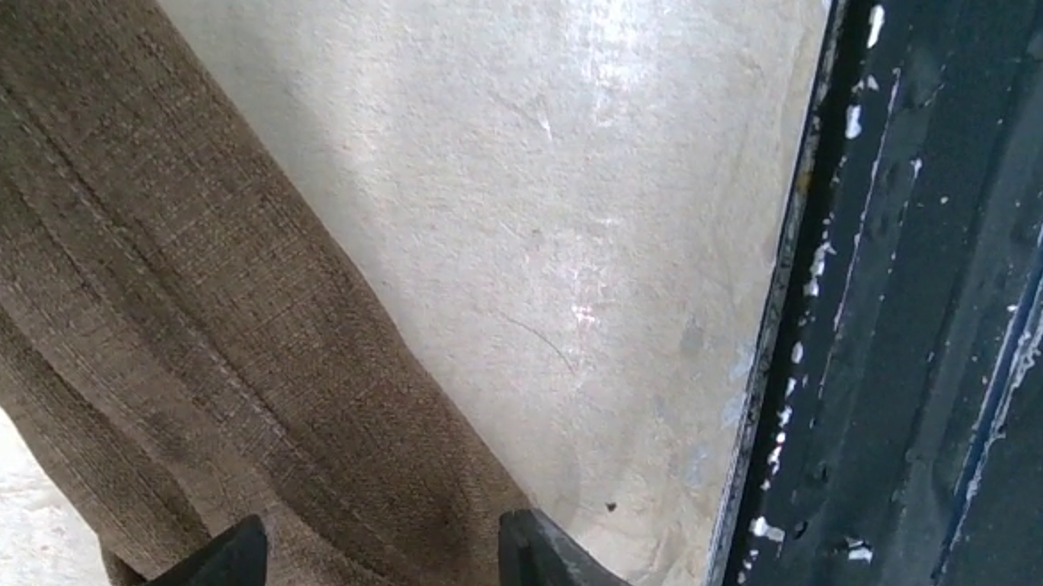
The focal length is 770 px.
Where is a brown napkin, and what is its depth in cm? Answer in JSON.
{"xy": [132, 280], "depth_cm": 15.3}
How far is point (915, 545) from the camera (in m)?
0.22
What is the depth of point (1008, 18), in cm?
17.5
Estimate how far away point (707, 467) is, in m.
0.21
